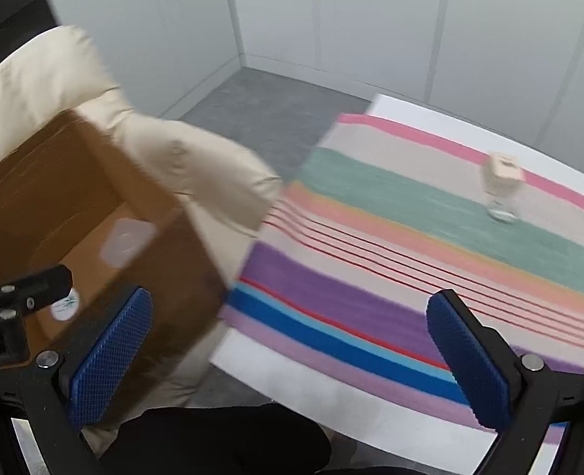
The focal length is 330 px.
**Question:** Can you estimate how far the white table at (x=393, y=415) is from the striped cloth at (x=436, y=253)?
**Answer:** 21.1 centimeters

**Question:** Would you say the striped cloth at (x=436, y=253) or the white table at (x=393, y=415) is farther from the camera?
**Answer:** the striped cloth

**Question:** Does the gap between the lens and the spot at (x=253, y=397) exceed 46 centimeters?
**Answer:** yep

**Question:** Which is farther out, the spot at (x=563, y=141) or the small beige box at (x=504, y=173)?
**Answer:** the spot at (x=563, y=141)

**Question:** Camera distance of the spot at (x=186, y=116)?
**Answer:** 129.7 centimeters

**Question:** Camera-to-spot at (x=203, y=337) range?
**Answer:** 41.4 centimeters

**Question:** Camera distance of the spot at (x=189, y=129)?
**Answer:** 45.4 centimeters

